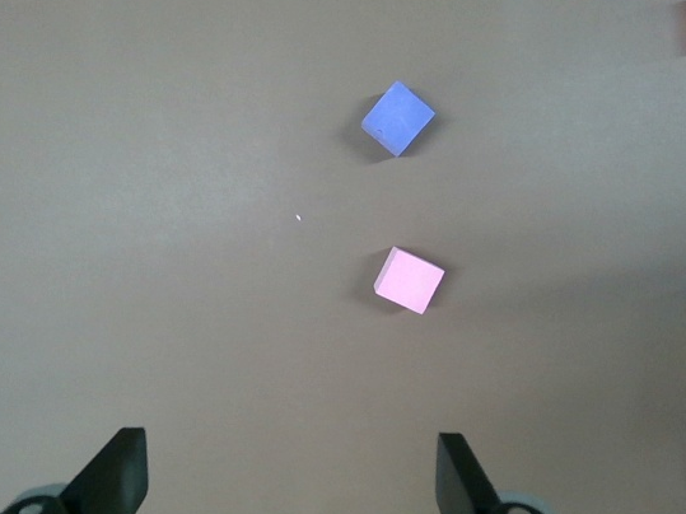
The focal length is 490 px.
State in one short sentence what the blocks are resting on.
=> Both blocks are on a plain grey-brown surface.
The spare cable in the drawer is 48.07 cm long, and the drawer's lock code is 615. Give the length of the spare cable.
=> 48.07 cm
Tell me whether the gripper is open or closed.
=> Open
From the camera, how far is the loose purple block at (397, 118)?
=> approximately 57.5 cm
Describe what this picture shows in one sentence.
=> A blue block and a pink block sit on a plain grey-brown surface, with two dark gripper fingers at the bottom edge of the view.
